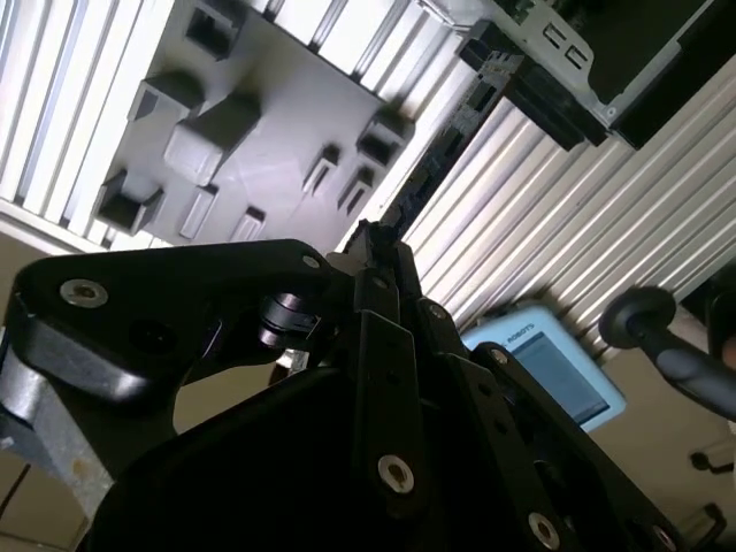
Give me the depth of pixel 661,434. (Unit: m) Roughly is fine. ~1.77 m.
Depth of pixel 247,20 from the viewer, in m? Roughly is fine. ~0.34 m.
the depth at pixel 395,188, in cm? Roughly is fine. ~42 cm.
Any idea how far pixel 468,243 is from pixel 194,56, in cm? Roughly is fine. ~29 cm.
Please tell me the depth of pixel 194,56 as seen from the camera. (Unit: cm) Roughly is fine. ~35 cm.
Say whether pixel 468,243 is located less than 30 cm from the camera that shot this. No.
